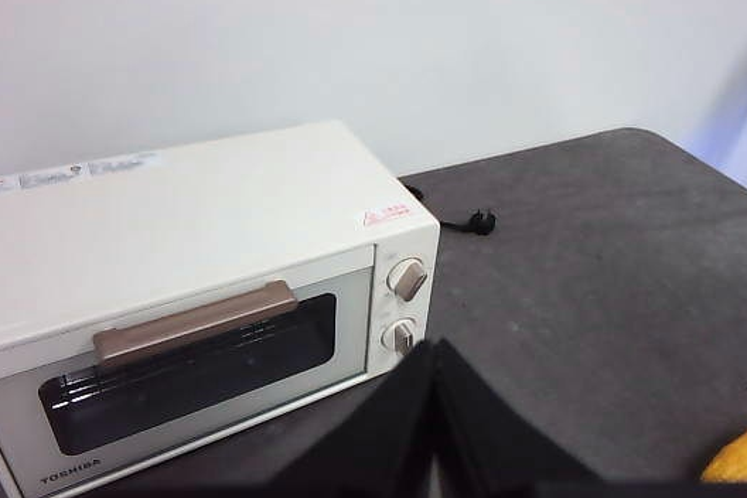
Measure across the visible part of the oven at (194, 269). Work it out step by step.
Real size ~ 26.8 cm
Edges: (174, 147), (223, 436)
Size in pixels = sqrt((223 - 174)**2 + (436 - 147)**2) = 293 px
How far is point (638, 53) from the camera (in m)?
1.12
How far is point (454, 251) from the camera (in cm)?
85.4
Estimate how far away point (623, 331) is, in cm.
76.2
